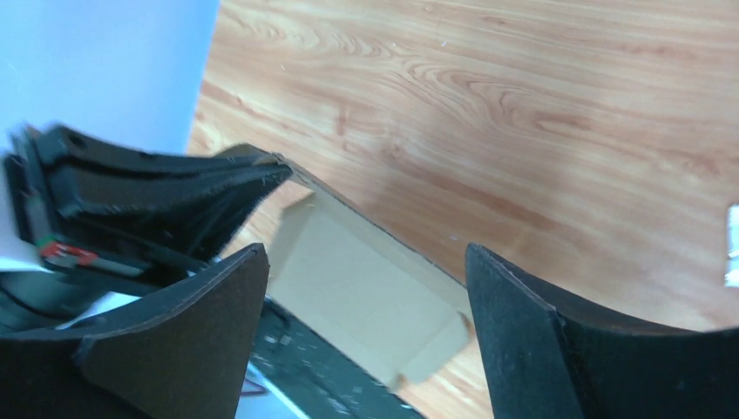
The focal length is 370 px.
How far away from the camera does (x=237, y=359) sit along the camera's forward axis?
11.6 cm

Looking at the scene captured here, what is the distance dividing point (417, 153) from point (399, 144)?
0.027 metres

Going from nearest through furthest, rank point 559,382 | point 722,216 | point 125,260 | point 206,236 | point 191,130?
point 559,382, point 125,260, point 206,236, point 722,216, point 191,130

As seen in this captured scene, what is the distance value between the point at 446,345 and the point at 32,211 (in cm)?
39.1

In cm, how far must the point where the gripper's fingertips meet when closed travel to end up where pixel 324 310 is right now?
39.4

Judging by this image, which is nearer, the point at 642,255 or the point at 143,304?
the point at 143,304

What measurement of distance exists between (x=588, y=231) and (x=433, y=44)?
0.259 metres

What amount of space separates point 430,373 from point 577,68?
0.360m

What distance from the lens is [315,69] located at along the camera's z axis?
51.9cm

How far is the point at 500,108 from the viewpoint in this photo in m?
0.390

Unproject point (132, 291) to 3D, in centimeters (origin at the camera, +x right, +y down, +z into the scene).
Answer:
(-11.7, 4.2, 18.7)

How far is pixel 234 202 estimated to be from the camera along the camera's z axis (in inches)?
8.83

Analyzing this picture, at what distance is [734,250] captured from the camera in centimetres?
29.5

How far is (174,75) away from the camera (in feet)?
2.165

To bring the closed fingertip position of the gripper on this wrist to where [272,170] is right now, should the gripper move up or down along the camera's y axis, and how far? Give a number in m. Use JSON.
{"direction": "up", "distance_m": 0.040}

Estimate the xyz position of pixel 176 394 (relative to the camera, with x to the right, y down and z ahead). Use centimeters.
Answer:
(-4.1, 4.0, 7.9)

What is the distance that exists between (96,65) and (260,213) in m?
0.340

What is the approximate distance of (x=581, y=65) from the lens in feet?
1.145

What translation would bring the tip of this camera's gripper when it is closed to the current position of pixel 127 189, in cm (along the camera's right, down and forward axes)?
(-10.4, -2.6, 2.2)

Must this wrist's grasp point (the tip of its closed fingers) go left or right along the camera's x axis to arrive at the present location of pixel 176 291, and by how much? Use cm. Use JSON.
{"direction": "left", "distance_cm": 4.2}

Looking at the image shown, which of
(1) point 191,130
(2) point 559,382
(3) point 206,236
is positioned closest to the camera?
(2) point 559,382

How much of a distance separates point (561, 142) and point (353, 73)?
0.871ft

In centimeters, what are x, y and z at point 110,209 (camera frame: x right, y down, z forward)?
(-10.9, 0.1, 15.8)

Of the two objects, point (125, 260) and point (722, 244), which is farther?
point (722, 244)

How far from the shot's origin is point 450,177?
421 mm

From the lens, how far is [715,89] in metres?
0.300
